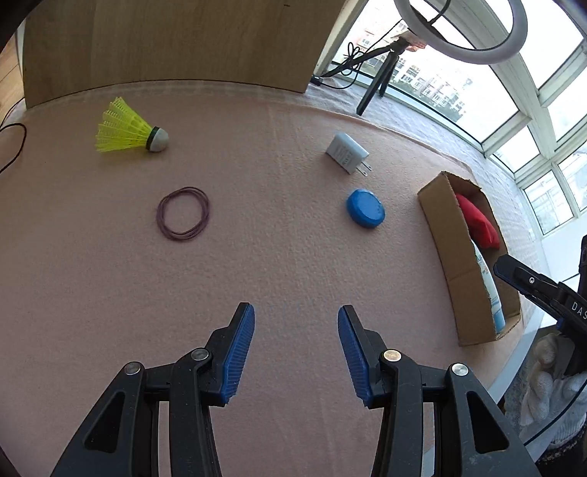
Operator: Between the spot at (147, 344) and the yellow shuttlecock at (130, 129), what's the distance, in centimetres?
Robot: 19.9 centimetres
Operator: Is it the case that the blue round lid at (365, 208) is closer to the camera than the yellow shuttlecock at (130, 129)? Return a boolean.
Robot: false
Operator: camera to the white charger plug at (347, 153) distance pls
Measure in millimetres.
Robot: 280 millimetres
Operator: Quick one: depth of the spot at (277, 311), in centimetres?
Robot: 19.2 centimetres
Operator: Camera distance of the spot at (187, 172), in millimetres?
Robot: 218 millimetres
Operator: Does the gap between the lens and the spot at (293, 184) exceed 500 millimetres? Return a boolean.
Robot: false
